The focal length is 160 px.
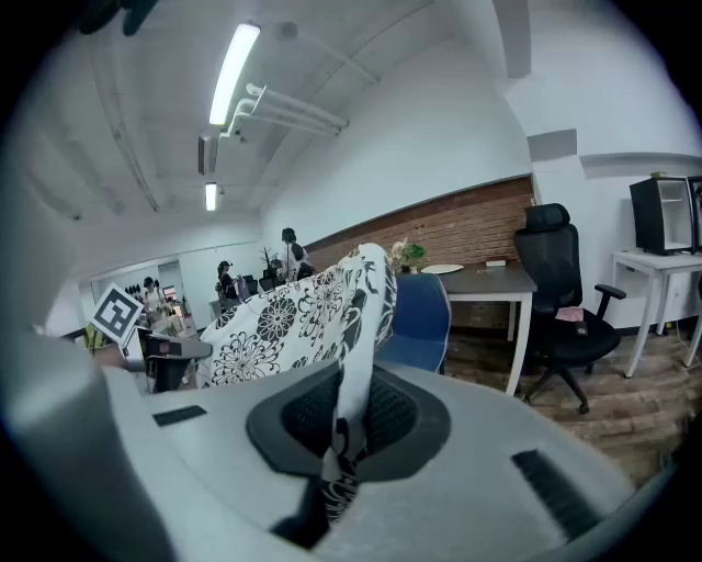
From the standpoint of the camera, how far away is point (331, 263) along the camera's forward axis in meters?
2.625

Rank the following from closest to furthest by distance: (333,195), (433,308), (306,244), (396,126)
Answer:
(433,308) < (396,126) < (333,195) < (306,244)

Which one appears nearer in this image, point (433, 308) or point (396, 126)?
point (433, 308)

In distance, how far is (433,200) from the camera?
54.98 inches

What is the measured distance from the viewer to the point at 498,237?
1105mm

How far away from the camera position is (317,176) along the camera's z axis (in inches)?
87.40

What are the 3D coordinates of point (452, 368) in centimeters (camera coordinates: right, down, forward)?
(79.3, 71.7, 111.0)

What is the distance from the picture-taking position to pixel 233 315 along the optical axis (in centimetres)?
26.3

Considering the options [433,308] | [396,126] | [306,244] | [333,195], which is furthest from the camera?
[306,244]

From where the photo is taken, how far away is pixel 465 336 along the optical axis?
1422 millimetres

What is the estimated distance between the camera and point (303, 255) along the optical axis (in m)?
1.900

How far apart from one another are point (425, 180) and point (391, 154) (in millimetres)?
476

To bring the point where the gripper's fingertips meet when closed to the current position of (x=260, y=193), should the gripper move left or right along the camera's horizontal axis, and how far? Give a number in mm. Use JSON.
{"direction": "left", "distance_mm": 2121}

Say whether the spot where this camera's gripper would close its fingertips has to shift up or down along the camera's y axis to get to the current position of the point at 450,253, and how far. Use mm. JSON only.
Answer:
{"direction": "up", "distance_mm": 293}

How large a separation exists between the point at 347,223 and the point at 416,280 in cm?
147.8

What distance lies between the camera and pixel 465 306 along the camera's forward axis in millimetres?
1415

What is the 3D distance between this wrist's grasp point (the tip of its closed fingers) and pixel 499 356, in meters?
1.621

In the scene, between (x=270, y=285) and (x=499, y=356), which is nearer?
(x=499, y=356)

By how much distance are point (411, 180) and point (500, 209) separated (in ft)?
2.758

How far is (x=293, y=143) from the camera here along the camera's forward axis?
211.0 cm

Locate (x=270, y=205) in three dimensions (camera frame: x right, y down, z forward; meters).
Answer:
(-1.896, -1.667, 3.401)

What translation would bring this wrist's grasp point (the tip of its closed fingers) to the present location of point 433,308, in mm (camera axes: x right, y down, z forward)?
(449, 114, 739)

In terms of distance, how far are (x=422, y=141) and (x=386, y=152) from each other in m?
0.399

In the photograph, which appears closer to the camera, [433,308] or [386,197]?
[433,308]

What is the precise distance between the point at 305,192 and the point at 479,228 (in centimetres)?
249.2

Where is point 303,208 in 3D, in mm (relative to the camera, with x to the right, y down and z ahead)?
(-847, -1201, 2641)

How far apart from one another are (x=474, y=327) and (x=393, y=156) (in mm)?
1911
